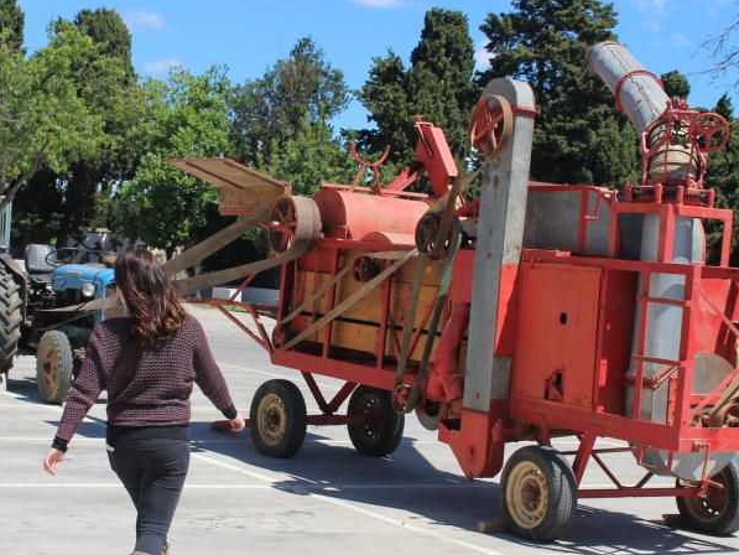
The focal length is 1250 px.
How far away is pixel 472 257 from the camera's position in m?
10.1

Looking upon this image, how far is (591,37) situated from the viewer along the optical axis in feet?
161

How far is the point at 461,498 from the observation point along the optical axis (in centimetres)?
1097

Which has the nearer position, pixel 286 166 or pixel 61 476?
pixel 61 476

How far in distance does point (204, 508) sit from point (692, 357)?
12.4 feet

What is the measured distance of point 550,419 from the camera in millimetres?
9337

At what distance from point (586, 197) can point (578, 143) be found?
3707 cm

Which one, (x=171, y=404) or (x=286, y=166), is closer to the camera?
(x=171, y=404)

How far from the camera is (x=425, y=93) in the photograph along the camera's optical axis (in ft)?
161

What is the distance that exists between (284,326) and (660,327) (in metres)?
4.80

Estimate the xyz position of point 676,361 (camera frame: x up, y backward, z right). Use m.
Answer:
(-0.57, -8.58, 2.07)

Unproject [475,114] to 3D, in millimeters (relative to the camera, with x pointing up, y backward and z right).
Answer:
(1267, -9884, 827)

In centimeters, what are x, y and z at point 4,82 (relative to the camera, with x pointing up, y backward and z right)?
(479, -3048, -895)

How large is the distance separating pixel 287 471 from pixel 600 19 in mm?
40538

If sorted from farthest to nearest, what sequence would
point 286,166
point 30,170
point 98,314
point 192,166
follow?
point 286,166 → point 30,170 → point 98,314 → point 192,166

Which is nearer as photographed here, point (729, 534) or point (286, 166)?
point (729, 534)

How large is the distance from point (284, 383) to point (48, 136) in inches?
802

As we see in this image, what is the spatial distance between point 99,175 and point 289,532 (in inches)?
2009

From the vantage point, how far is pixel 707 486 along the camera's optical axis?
32.9ft

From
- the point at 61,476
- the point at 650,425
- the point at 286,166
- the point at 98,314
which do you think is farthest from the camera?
the point at 286,166

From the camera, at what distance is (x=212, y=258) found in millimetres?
49764

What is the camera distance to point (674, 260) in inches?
356

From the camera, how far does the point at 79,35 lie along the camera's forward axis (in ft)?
105
